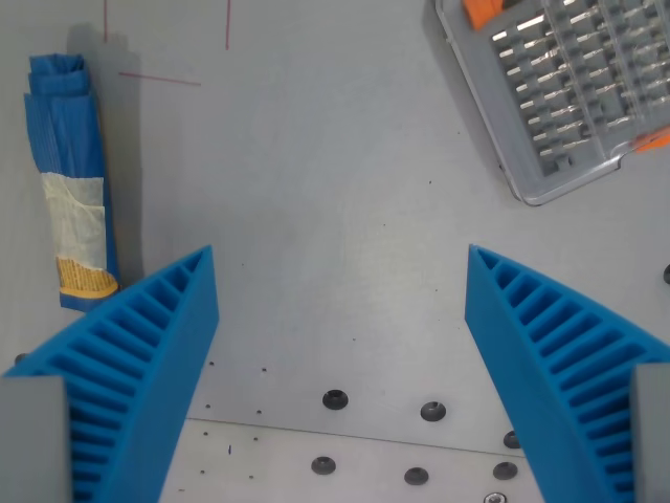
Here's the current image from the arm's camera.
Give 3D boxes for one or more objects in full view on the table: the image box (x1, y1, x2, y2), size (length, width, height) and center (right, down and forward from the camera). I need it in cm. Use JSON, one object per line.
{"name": "blue plastic packet", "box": [24, 54, 119, 311], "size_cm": [14.5, 3.7, 3.6], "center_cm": [-14.3, -3.5, 36.2]}

